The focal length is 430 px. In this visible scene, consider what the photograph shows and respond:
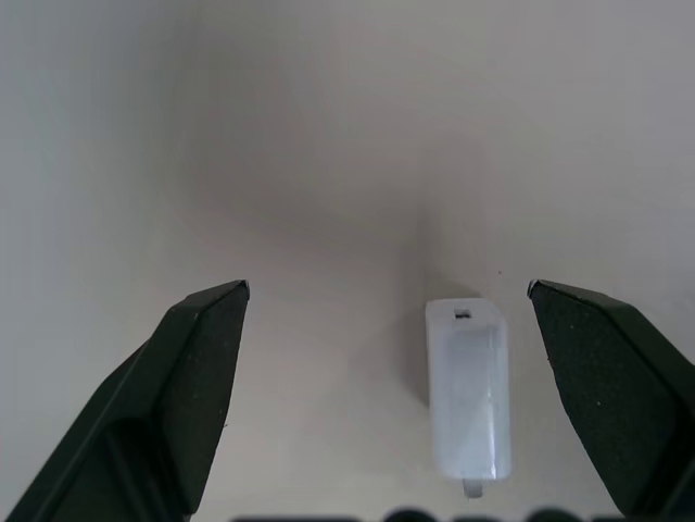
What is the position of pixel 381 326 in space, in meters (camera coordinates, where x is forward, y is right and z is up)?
(0.152, 0.012, -0.022)

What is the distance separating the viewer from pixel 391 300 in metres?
0.151

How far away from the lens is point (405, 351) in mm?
151

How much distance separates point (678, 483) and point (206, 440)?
74 mm

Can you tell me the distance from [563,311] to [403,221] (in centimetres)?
6.9

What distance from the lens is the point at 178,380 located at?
6.4 centimetres

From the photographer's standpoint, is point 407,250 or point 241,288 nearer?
point 241,288

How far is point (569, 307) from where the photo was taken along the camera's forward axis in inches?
3.38

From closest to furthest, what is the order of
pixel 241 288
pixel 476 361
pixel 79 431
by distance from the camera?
pixel 79 431
pixel 241 288
pixel 476 361

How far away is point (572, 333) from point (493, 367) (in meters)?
0.040

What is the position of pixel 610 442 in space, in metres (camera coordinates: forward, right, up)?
(0.073, 0.045, -0.031)

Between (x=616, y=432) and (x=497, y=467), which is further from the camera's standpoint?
(x=497, y=467)

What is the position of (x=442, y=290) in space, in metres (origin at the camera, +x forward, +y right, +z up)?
(0.148, 0.033, -0.010)

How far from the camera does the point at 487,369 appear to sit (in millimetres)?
122

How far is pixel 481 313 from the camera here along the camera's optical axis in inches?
5.10

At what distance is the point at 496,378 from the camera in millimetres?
123

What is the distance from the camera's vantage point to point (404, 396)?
150mm

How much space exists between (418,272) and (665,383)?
0.091m

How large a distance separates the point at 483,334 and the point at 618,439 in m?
0.052

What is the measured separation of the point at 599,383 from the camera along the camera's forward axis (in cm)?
7.6

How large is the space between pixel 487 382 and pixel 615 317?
0.055 meters

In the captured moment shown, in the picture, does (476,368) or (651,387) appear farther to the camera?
(476,368)

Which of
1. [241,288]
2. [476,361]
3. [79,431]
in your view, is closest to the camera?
[79,431]
